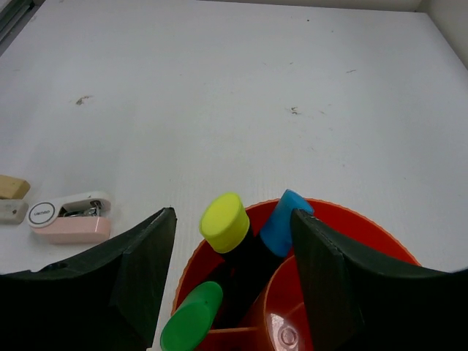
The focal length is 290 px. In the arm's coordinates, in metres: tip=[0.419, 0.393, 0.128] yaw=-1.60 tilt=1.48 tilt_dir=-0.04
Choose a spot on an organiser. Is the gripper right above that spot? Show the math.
Organiser: at (365, 235)
Where the gripper would land: (231, 214)
Error right in the picture: about 0.093 m
Error up in the picture: about 0.008 m, ignoring height (the point only appears below the landing spot because of the viewpoint)
Picture right, in the arm's axes = (cos(yaw), sin(yaw)) = (cos(-1.60), sin(-1.60)) = (-0.029, -1.000)
Picture up, in the arm's axes = (-sin(yaw), cos(yaw)) = (1.000, -0.029)
Move = error right * picture right + error up * picture up = 0.093 * (-0.029, -1.000) + 0.008 * (1.000, -0.029) = (0.005, -0.093) m
Target = tip + move = (0.419, 0.393) + (0.005, -0.093) = (0.424, 0.300) m
Length of the move = sqrt(0.005^2 + (-0.093)^2) = 0.093 m
Lined up (within 0.02 m)? 0.093 >= 0.02, so no
